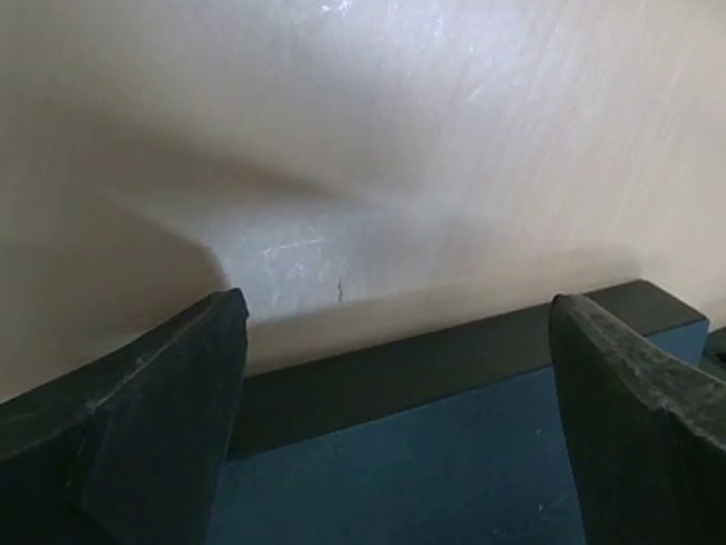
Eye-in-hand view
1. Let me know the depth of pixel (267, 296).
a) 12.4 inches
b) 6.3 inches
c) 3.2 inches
b)
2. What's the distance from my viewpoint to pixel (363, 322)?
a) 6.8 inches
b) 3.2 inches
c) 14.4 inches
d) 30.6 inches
a)
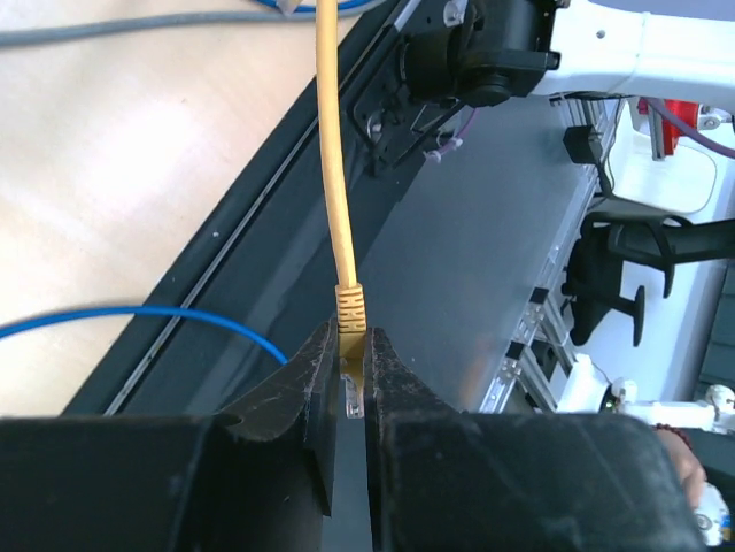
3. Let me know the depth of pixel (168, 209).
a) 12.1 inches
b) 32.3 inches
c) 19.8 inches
a)
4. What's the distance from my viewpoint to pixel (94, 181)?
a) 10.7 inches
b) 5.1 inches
a)
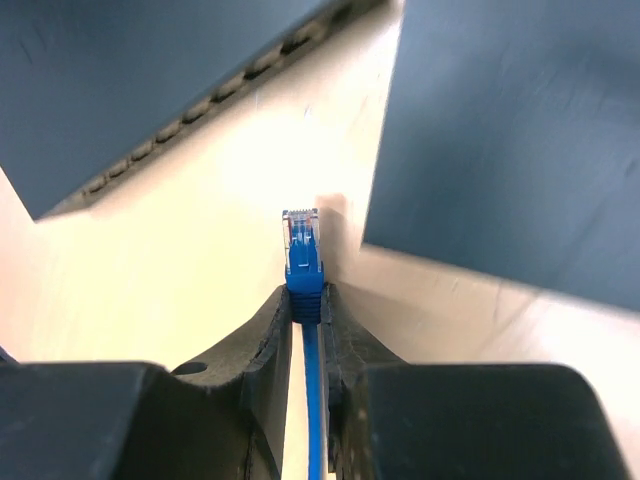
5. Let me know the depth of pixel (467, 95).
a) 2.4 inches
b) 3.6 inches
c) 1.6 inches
b)
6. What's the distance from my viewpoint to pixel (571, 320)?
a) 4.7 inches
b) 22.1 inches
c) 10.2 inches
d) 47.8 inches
a)
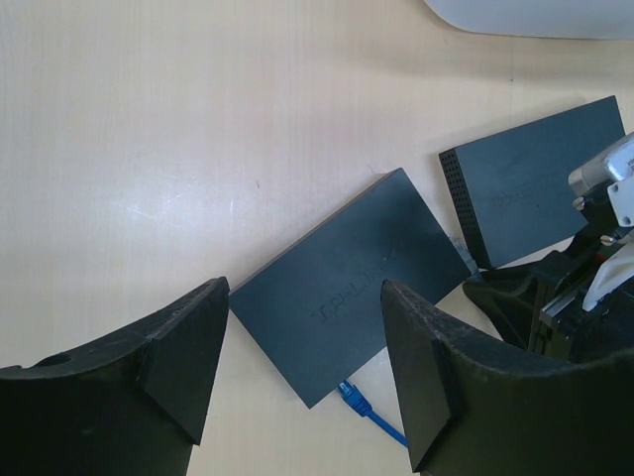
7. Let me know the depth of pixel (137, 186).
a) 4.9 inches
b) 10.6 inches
b)
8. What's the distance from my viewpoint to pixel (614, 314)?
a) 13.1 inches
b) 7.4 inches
b)
